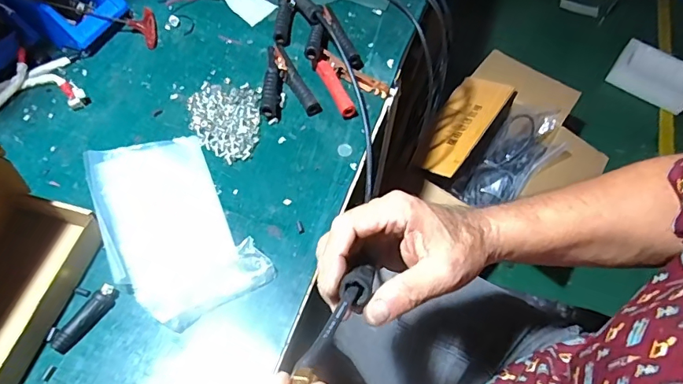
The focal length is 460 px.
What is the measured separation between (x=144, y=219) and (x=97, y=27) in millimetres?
348

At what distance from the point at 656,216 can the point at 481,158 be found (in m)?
0.957

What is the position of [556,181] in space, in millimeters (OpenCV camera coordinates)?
(612, -30, 1294)

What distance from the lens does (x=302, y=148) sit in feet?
2.134

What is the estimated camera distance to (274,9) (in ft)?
2.532

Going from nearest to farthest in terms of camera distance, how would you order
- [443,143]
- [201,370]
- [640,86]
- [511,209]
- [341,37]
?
1. [511,209]
2. [201,370]
3. [341,37]
4. [443,143]
5. [640,86]

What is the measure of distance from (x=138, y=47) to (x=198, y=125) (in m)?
0.199

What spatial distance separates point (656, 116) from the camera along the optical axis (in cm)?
182.4

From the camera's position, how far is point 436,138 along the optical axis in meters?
1.241

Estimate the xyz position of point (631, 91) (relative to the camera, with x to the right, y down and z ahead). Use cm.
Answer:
(117.9, -40.8, 185.1)

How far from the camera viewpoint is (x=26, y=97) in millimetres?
664

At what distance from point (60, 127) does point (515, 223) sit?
0.619 meters

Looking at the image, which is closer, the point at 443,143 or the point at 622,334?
the point at 622,334

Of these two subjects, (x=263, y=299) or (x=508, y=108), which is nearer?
(x=263, y=299)

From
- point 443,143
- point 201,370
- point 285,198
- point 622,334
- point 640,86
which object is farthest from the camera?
point 640,86

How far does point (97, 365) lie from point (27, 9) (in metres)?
0.541

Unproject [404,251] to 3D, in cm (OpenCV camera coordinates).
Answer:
(4.5, 4.3, 32.6)

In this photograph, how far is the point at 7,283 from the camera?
568 mm

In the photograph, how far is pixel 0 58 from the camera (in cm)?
65.8

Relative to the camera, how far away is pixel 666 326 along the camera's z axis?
9.97 inches

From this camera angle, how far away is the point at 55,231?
0.604 metres

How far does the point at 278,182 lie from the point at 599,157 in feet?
3.459

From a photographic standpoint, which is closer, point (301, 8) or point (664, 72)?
point (301, 8)
